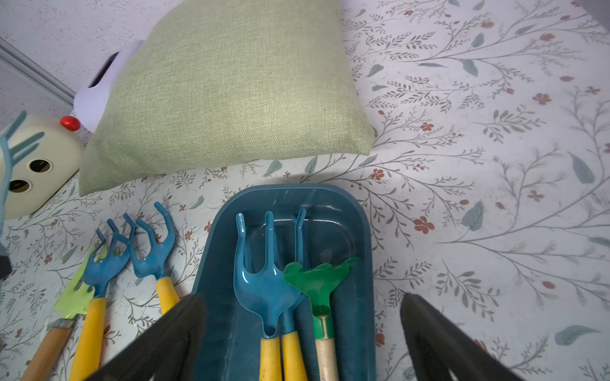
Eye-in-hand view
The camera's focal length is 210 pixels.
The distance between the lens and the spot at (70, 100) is 0.668 metres.
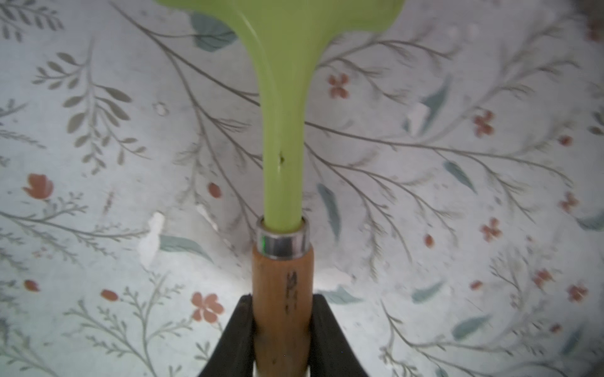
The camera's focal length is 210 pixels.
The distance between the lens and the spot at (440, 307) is 0.132 metres.
